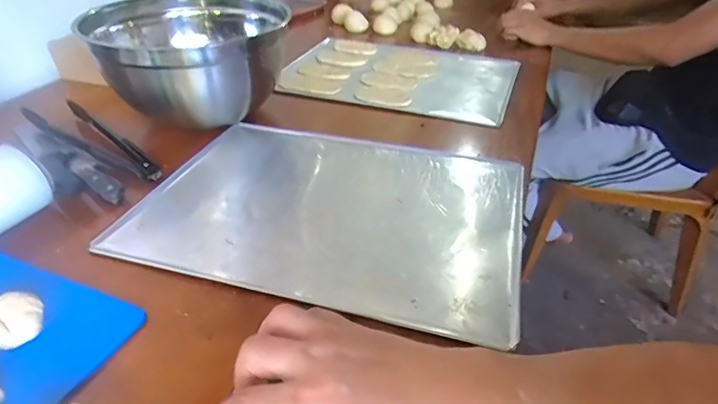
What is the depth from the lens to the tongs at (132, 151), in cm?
66.4
